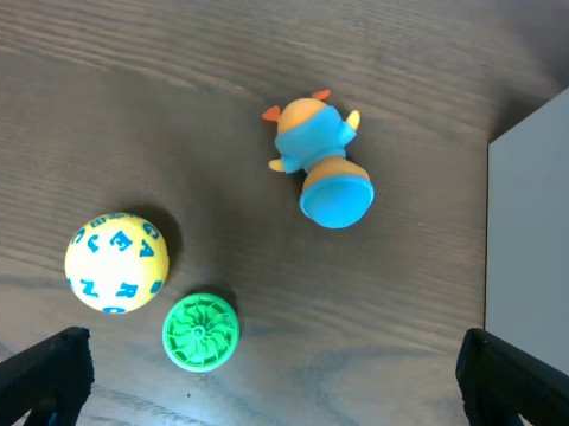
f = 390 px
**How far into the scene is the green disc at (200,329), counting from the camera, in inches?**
about 10.1 in

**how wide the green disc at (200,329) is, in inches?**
about 2.0 in

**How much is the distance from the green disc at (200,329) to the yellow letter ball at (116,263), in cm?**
about 7.1 cm

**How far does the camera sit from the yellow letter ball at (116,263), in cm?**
about 23.2 cm

